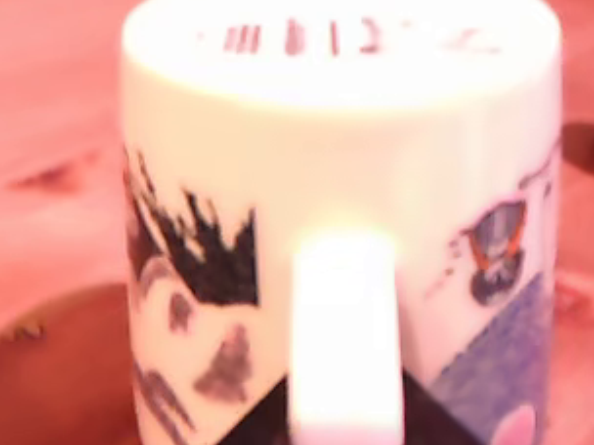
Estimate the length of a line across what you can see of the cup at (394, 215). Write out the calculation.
True size ~ 6.5 cm
Endpoints: (127, 226), (555, 209)
Apparent size = sqrt((555 - 127)**2 + (226 - 209)**2) = 428 px
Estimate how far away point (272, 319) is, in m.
0.121
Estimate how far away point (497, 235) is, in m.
0.123
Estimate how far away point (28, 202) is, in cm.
22.1
